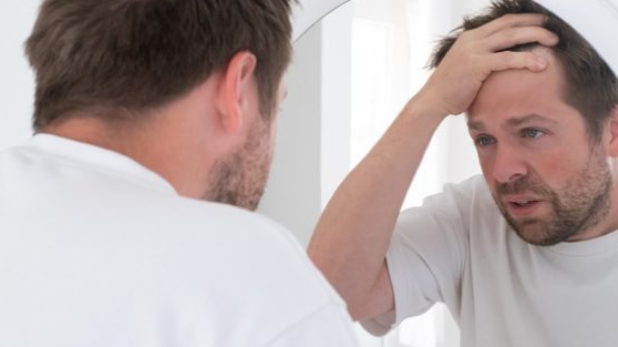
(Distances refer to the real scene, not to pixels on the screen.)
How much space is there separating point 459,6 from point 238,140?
340 millimetres

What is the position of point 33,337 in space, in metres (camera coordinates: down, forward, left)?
(0.12, 0.60, 0.20)

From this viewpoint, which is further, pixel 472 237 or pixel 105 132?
pixel 472 237

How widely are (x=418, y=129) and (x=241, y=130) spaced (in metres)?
0.27

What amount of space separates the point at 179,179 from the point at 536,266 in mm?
426

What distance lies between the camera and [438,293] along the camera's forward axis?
1.01 m

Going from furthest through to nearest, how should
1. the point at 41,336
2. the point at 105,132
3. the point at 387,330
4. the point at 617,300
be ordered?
the point at 387,330
the point at 617,300
the point at 105,132
the point at 41,336

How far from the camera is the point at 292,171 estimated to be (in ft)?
3.74

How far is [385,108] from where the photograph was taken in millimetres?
1047

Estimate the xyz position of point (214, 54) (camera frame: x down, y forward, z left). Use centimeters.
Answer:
(-11, 77, 9)

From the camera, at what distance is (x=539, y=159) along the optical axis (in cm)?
92

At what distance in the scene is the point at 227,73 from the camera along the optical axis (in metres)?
0.79

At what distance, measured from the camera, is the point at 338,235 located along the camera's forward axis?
1034 millimetres

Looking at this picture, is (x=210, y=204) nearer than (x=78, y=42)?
Yes

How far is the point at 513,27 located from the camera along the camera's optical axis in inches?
36.7

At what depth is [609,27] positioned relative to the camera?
2.86 ft

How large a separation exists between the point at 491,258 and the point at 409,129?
19 centimetres

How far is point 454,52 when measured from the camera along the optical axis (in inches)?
38.8

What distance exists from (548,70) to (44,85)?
1.73 feet

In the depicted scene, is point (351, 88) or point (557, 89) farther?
point (351, 88)

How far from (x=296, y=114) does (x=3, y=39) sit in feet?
2.38

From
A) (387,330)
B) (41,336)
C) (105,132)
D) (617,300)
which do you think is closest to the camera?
(41,336)

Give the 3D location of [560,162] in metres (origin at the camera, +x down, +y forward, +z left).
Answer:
(-0.01, 0.91, -0.28)
